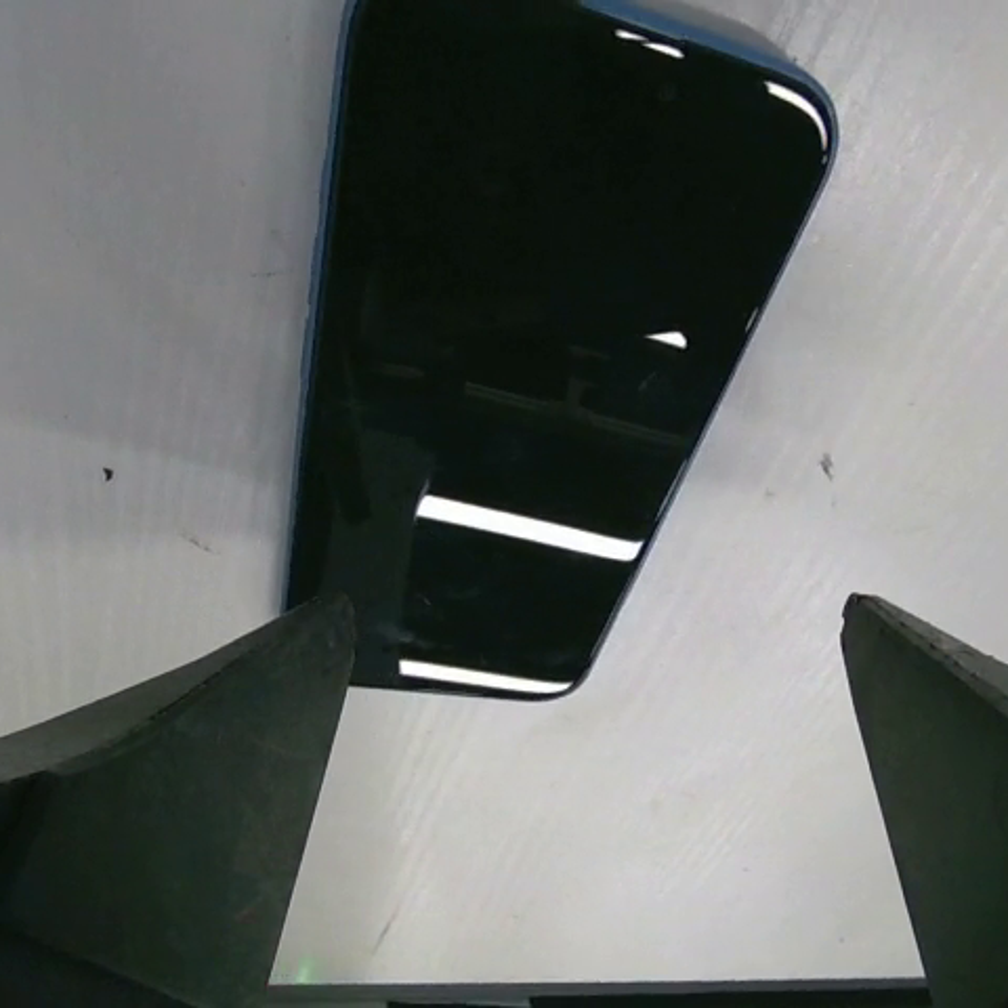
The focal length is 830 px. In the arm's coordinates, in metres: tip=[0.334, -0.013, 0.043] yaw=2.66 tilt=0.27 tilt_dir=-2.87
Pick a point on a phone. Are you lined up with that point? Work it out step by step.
Phone: pixel (574, 187)
Where the gripper would land: (572, 517)
Error right in the image ≈ 0.001 m
Error up in the image ≈ 0.068 m
Image right, in the arm's axes = (cos(yaw), sin(yaw)) = (cos(2.66), sin(2.66)) = (-0.886, 0.463)
Image up, in the arm's axes = (-sin(yaw), cos(yaw)) = (-0.463, -0.886)
Move = error right × image right + error up × image up = 0.001 × (-0.886, 0.463) + 0.068 × (-0.463, -0.886) = (-0.032, -0.060) m
New position = tip + move = (0.334, -0.013) + (-0.032, -0.060) = (0.302, -0.073) m
Length of the move = √((-0.032)² + (-0.060)²) = 0.068 m
Lined up (within 0.02 m)? 0.068 ≥ 0.02, so no
